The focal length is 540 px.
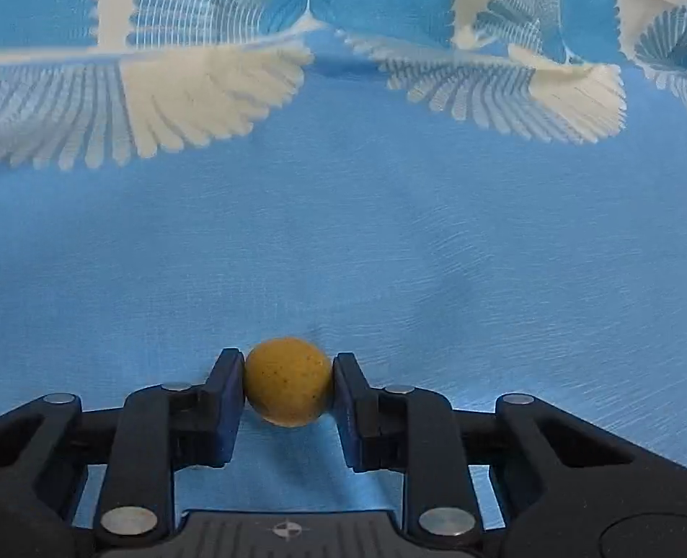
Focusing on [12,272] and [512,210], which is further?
[512,210]

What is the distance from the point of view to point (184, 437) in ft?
0.306

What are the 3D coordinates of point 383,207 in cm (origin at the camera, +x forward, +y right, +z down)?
(24.1, 1.8, -3.2)

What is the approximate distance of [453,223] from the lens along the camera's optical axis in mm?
237

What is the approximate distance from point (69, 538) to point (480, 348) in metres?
0.155

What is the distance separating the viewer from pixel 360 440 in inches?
3.73

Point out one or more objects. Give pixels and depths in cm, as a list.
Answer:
- small speckled yellow fruit (289, 384): 12.7 cm

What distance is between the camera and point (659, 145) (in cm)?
35.7

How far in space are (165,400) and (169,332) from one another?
0.285 feet

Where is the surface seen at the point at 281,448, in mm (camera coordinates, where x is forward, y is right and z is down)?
(145, -17, 47)

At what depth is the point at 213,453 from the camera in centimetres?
9.4

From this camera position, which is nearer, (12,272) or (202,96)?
(12,272)

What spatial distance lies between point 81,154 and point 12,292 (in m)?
0.098

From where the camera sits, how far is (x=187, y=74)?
30.4 cm

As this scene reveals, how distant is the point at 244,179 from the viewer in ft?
0.799

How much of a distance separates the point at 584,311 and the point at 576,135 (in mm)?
188

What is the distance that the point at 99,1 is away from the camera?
323mm

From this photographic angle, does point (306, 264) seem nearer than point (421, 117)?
Yes
